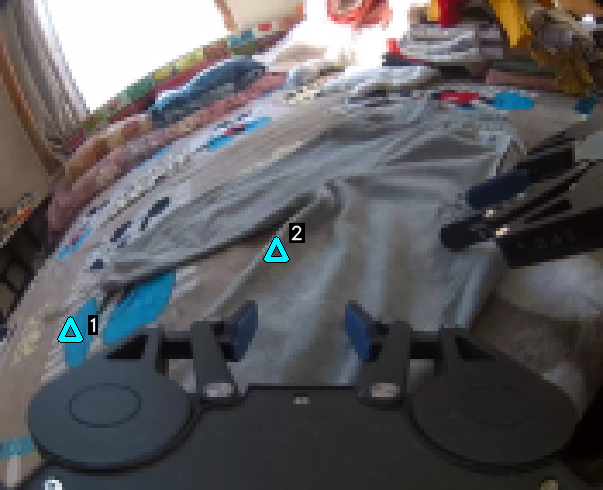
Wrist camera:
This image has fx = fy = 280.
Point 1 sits 282 mm from the camera.
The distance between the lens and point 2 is 227 mm.
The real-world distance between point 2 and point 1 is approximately 335 mm.
